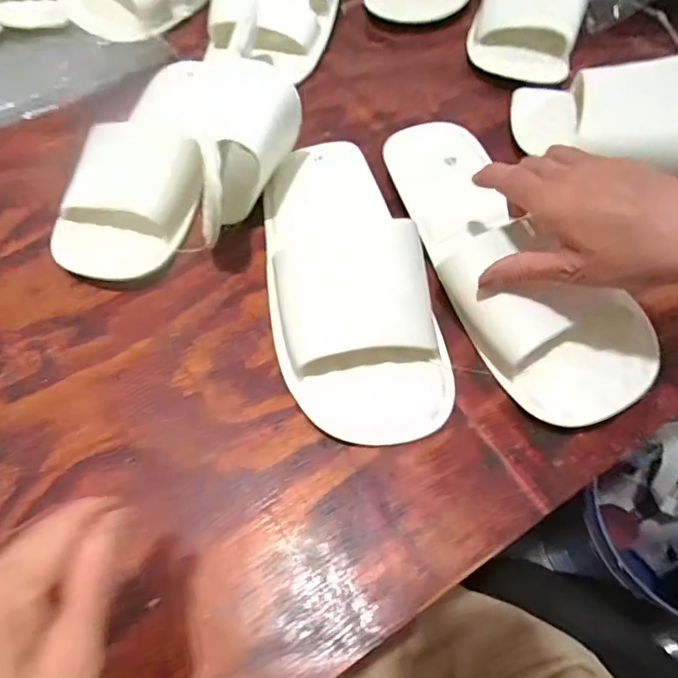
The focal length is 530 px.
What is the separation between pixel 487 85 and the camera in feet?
1.683

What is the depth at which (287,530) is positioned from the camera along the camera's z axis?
326mm

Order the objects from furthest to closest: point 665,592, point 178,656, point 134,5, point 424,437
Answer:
point 665,592
point 134,5
point 424,437
point 178,656

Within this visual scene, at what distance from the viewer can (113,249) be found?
42.5cm

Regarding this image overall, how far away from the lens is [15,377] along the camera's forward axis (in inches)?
14.99

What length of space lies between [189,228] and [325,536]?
10.18 inches

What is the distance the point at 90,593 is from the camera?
207 millimetres

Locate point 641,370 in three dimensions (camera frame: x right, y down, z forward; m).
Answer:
(0.196, 0.021, 0.344)

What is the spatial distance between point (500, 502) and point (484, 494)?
0.41 inches

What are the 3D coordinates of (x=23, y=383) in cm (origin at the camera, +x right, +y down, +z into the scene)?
(-22.3, 3.1, 37.7)

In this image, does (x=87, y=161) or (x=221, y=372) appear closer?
(x=221, y=372)

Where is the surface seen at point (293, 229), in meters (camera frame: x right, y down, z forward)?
(-0.036, -0.087, 0.423)

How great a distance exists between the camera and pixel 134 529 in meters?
0.329

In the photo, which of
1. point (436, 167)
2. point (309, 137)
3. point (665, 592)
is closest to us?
point (436, 167)

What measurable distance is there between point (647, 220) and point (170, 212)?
1.076 ft

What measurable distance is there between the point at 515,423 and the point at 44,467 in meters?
0.313

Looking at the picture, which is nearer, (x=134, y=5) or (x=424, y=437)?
(x=424, y=437)

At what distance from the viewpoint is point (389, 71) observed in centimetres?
53.2

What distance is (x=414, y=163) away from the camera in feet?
1.433

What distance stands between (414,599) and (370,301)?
18.3 centimetres

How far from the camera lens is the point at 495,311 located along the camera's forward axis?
345 millimetres

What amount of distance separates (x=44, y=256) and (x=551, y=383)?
395 millimetres

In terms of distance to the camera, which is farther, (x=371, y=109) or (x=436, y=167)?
(x=371, y=109)
